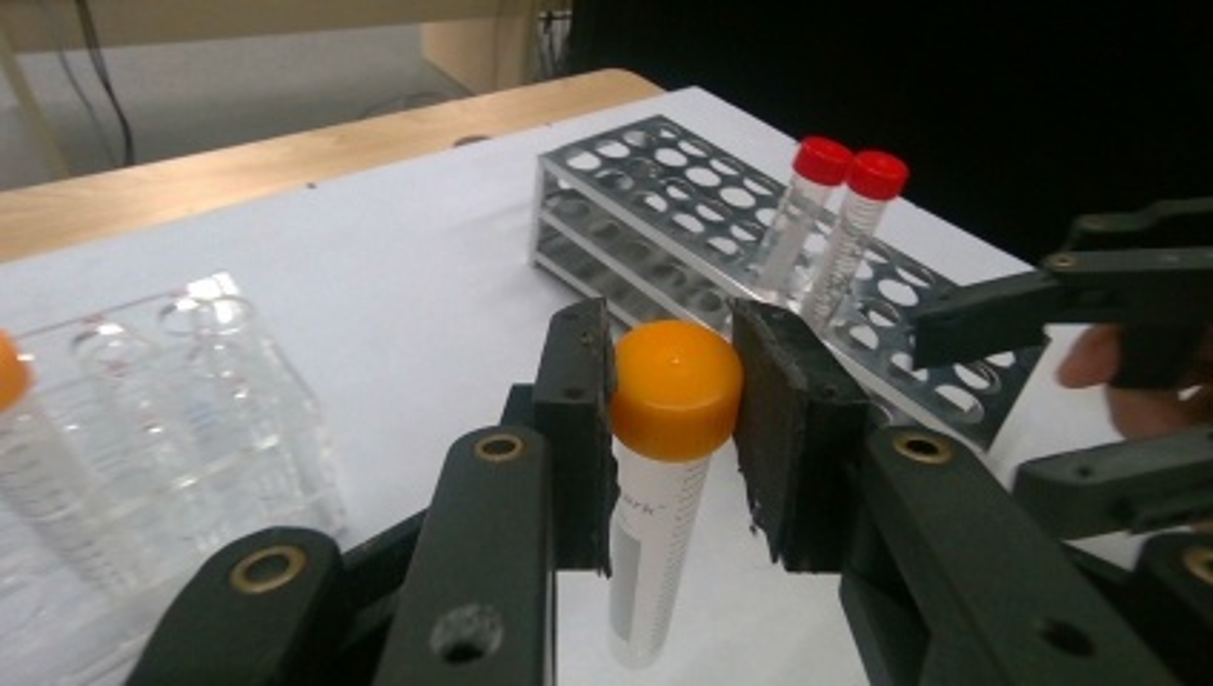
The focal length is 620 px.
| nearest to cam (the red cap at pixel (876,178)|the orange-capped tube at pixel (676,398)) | orange-capped tube |
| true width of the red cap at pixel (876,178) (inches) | 0.8 |
